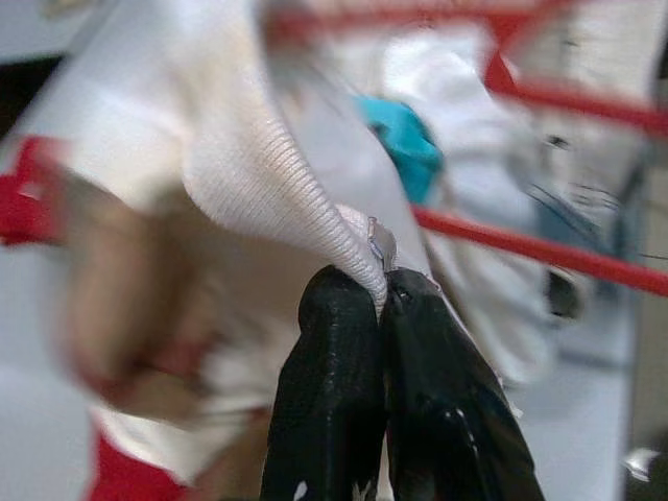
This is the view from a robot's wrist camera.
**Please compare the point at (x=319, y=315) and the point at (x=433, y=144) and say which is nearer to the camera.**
The point at (x=319, y=315) is closer to the camera.

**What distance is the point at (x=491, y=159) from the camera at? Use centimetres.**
Close to 20.2 cm.

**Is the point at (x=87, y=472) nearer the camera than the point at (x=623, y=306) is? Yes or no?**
No

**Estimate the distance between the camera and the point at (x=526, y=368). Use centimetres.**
The depth is 21.3 cm.

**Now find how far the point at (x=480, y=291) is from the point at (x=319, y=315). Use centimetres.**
It's about 15.2 cm.

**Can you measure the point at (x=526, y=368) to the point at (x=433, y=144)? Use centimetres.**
roughly 12.1 cm

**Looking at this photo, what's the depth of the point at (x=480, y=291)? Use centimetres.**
Estimated at 20.4 cm.

